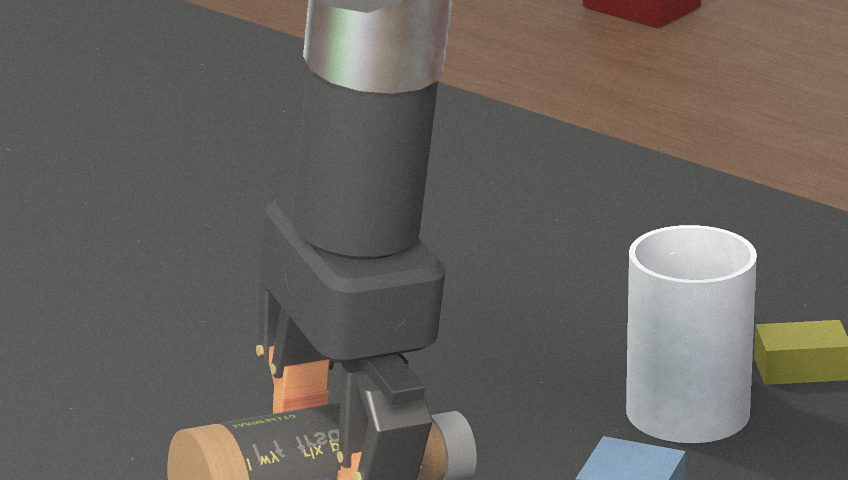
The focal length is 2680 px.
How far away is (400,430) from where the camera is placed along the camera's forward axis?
102.4 centimetres

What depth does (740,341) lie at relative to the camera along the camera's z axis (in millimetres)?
1369

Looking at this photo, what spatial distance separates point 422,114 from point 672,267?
432mm

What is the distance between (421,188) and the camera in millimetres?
1022

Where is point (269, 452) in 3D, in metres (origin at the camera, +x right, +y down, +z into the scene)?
(-0.061, 0.084, 1.061)

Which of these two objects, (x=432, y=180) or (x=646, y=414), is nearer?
(x=646, y=414)

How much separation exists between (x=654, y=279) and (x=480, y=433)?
127 millimetres

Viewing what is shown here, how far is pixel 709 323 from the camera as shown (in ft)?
4.44

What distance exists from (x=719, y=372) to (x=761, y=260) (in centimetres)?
21.2

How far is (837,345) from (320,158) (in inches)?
19.94

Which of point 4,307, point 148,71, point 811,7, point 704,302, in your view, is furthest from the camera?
point 811,7

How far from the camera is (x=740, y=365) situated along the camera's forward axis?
1376 millimetres

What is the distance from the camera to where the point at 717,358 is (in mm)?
1364

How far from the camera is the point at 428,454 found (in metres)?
1.09

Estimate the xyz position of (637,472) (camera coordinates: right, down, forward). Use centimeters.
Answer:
(10.2, 11.1, 128.0)

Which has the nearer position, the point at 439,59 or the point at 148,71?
the point at 439,59

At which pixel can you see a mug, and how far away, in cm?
(690, 333), 135.6 cm

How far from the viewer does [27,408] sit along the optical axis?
1429 millimetres
